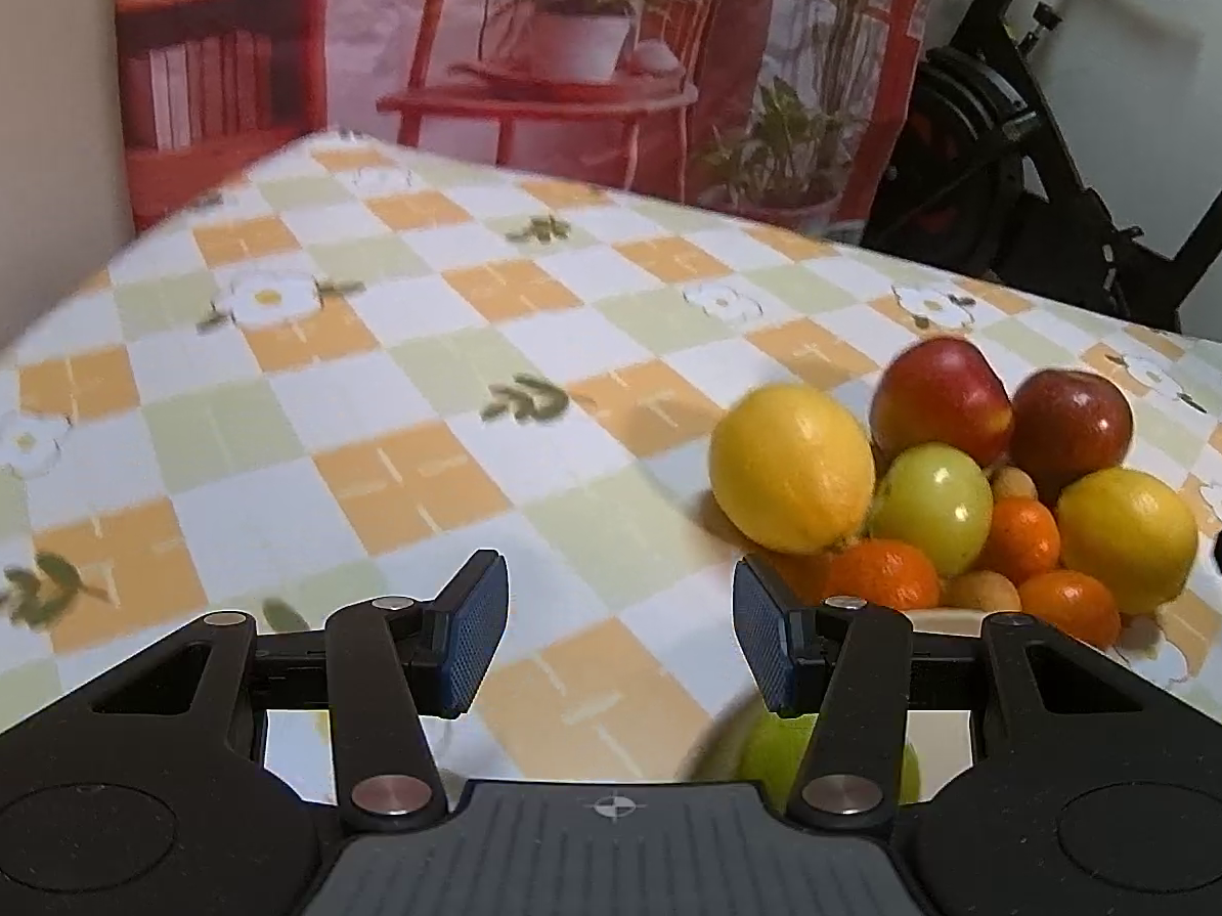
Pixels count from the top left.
(1) need width of the large yellow citrus at [793, 471]
[meters]
Solution: 0.055 metres
(2) Which is further into the scene, the large yellow citrus at [793, 471] or the exercise bike at [952, 203]?
Solution: The exercise bike
(3) Q: distance between the exercise bike at [952, 203] and the dark red apple at [935, 392] in meters?
Solution: 1.223 metres
